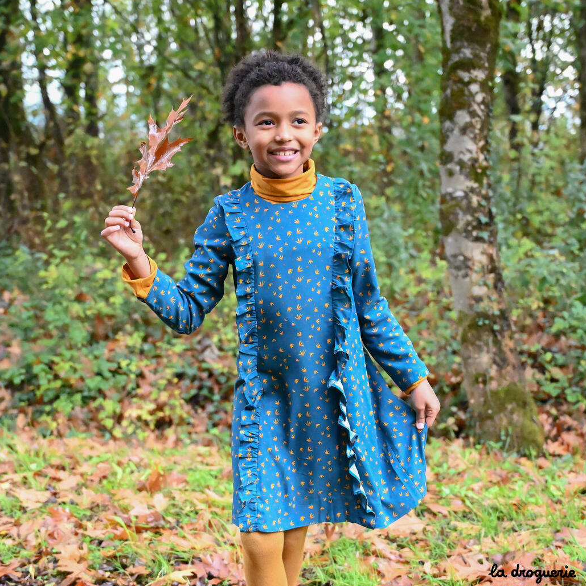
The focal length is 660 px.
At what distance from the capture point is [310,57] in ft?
23.9

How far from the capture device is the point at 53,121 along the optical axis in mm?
9472

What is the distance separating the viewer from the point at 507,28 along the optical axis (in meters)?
6.79

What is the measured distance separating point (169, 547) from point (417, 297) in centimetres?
413

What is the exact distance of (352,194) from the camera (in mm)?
2409

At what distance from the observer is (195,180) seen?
922cm

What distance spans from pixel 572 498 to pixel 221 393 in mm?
3262

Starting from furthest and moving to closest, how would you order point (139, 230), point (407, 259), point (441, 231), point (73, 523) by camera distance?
point (407, 259), point (441, 231), point (73, 523), point (139, 230)

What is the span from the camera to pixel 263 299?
225 cm

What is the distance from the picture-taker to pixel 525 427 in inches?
186

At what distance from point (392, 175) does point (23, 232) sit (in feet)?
16.0

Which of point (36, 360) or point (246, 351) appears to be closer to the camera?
point (246, 351)

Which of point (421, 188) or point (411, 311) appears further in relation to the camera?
point (421, 188)

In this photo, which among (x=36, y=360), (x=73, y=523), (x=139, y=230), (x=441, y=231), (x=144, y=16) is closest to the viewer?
(x=139, y=230)

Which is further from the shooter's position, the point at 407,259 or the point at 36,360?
the point at 407,259

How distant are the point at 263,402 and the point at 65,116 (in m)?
8.65

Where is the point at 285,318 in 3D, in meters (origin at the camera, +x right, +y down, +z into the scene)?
(-0.03, 0.09, 2.24)

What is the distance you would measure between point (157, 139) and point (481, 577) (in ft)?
7.36

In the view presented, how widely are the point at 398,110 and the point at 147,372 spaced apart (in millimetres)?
4462

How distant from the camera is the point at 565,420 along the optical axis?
5074 millimetres

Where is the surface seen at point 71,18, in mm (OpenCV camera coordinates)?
(-2379, -2948, 7129)

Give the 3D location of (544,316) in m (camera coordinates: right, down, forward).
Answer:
(2.33, 0.22, 6.15)

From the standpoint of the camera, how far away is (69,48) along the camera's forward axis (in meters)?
7.82
